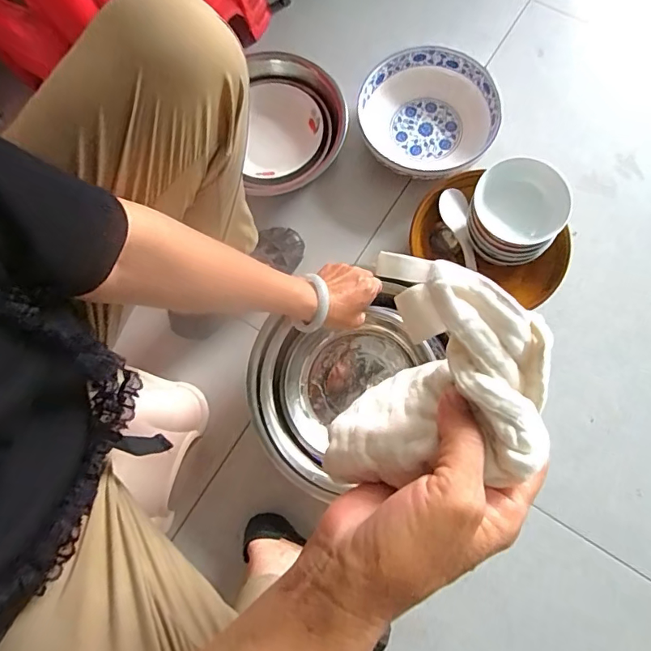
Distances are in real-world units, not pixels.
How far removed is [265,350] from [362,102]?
44.9cm

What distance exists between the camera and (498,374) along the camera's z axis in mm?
206

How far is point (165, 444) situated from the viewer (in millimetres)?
512

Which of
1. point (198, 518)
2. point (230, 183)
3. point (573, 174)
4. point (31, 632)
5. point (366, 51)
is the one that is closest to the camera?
point (31, 632)

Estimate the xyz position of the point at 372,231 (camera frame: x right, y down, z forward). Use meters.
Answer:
(0.080, -0.160, 0.785)

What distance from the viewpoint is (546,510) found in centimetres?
66.5

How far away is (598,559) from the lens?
639 millimetres

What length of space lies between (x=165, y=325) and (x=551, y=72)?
32.42 inches

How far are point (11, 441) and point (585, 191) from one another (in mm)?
861

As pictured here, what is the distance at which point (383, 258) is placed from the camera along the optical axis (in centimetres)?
23.3

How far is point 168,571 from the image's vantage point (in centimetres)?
39.7

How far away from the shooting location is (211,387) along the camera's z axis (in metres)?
0.768

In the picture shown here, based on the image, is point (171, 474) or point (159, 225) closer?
point (159, 225)

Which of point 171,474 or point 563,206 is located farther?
point 171,474

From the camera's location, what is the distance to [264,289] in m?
0.495

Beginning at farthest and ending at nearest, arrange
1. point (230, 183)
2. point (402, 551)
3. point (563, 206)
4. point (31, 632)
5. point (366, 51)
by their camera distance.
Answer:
point (366, 51) → point (563, 206) → point (230, 183) → point (31, 632) → point (402, 551)

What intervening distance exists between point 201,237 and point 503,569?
593 mm

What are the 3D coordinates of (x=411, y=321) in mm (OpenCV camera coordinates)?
(42, -2, 220)

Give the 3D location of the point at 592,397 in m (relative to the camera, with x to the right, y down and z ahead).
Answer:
(0.419, 0.112, 0.699)

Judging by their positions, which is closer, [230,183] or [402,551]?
[402,551]

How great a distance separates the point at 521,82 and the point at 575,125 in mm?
129

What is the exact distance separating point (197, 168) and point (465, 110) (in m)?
0.569

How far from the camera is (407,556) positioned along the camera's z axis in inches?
7.49
